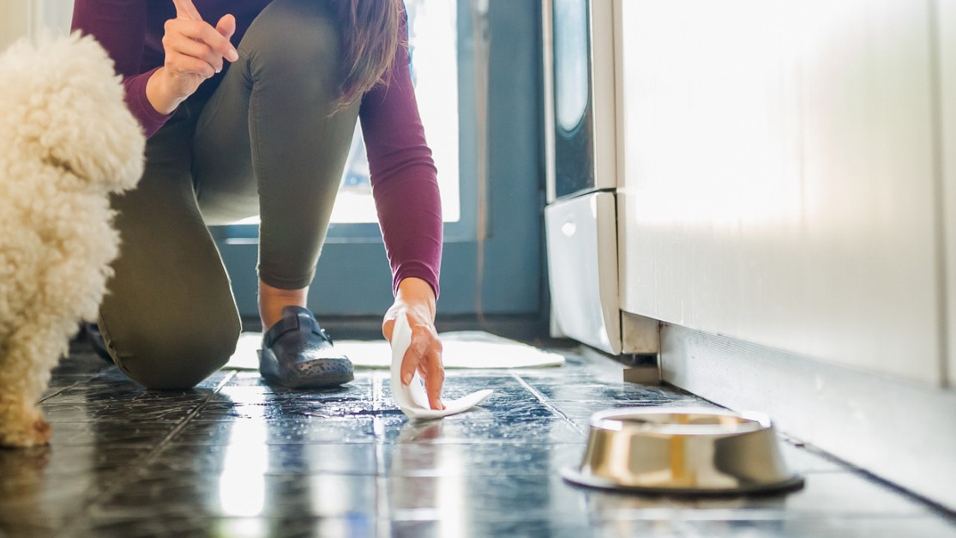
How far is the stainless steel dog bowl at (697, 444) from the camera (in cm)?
101.9
